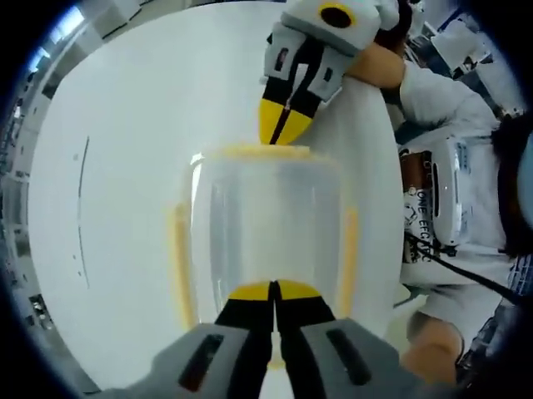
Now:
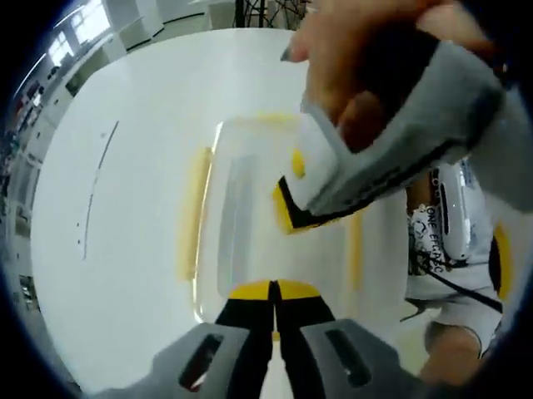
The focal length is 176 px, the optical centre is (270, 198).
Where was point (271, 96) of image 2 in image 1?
[255, 90]
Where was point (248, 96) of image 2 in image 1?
[228, 91]
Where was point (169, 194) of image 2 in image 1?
[154, 223]
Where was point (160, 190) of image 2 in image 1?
[144, 219]
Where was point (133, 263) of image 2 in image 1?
[135, 292]
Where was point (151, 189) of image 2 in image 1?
[135, 218]
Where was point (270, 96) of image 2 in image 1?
[254, 90]
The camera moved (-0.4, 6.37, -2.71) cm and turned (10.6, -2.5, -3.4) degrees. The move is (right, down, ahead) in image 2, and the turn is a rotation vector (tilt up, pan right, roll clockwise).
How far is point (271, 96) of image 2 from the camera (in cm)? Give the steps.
In image 1: (255, 90)
Lens distortion: too large to triangulate
Depth ~ 26.8 cm
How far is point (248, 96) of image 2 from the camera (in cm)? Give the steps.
In image 1: (228, 91)
Lens distortion: too large to triangulate
Depth ~ 26.6 cm
